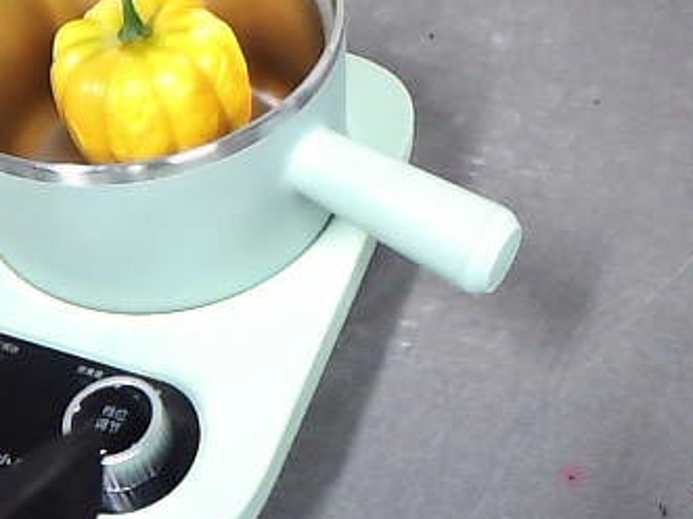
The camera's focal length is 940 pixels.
Input: Range to the spot at pixel (384, 164)? (Unit: cm) Answer in a sentence.
Output: I'd say 32.6 cm.
Input: What is the distance between the spot at pixel (373, 392) and the spot at pixel (199, 379), measured point to point? (Unit: cm) Tell me briefly.
Output: About 8.7 cm, straight-line.
Input: What depth does the camera see the spot at pixel (622, 482) at? (Unit: cm) Tell me briefly.
Output: 38.1 cm.
Input: Is it the spot at pixel (235, 499) or the spot at pixel (346, 275) that's closer to the camera? Tell me briefly.
Output: The spot at pixel (235, 499), it seems.
Input: Checking: how far is the spot at pixel (373, 392) from my camera right now? (Unit: cm) Answer in a sentence.
Output: That's 40.9 cm.
Input: 80 cm: is the spot at pixel (199, 379) farther than that from the camera?
Output: No
Input: Roughly how far is the spot at pixel (622, 482) from the spot at pixel (346, 275) in the actual scene? (Unit: cm) Answer in a sentence.
Output: I'd say 14.0 cm.
